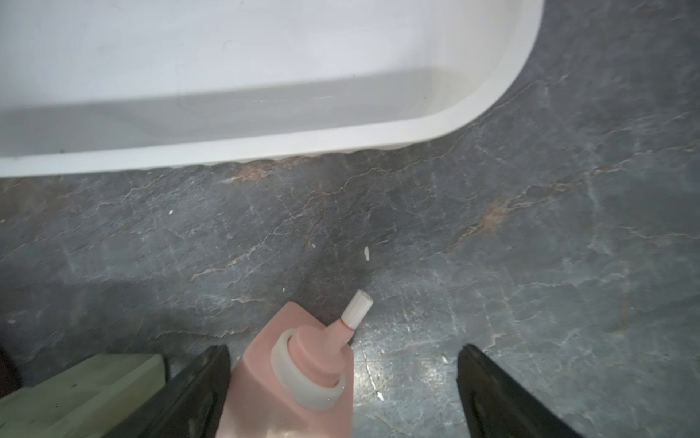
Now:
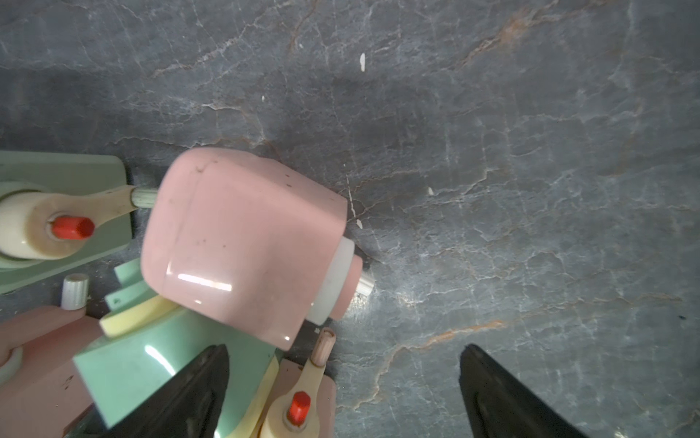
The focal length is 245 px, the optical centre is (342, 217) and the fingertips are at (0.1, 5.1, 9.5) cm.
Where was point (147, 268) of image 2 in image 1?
out of view
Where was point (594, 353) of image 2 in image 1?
out of view
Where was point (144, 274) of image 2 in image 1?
out of view
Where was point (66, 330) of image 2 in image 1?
out of view
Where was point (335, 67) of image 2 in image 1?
[344, 259]
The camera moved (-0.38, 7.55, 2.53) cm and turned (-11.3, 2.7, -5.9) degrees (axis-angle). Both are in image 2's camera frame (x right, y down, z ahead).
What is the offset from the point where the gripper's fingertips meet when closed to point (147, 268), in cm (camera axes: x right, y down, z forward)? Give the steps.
In image 1: out of view, so can't triangulate
Depth ≈ 8.5 cm
Right of the camera ≈ -6.8 cm
Down from the camera ≈ 1.6 cm
From the fingertips = (right, down, depth) - fingertips = (-6.8, 1.6, 8.5) - (0.1, 5.1, 9.5) = (-6.9, -3.5, -1.0) cm
Between the fingers? no
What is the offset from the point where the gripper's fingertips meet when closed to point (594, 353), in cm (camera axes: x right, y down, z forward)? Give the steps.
In image 1: out of view, so can't triangulate
Depth ≈ 16.8 cm
Right of the camera ≈ 17.3 cm
Down from the camera ≈ 8.7 cm
From the fingertips = (right, down, depth) - fingertips = (17.3, 8.7, 16.8) - (0.1, 5.1, 9.5) = (17.2, 3.6, 7.3) cm
Between the fingers? no
